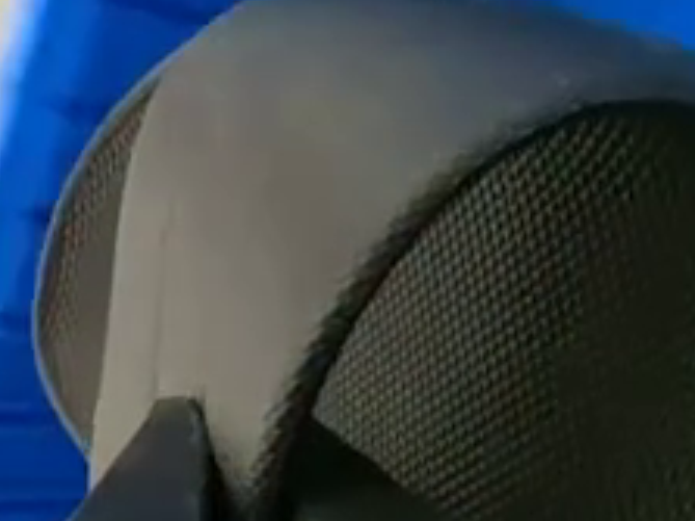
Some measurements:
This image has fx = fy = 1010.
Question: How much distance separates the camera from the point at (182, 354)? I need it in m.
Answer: Around 0.110 m.

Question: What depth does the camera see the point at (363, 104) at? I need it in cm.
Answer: About 10.0 cm from the camera.

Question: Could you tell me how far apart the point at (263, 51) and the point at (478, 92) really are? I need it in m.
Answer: approx 0.040 m

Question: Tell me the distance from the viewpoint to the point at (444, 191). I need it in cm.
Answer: Somewhere near 8.4 cm.

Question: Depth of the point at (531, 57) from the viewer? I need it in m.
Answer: Maybe 0.098 m.

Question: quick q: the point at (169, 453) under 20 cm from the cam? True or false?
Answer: true

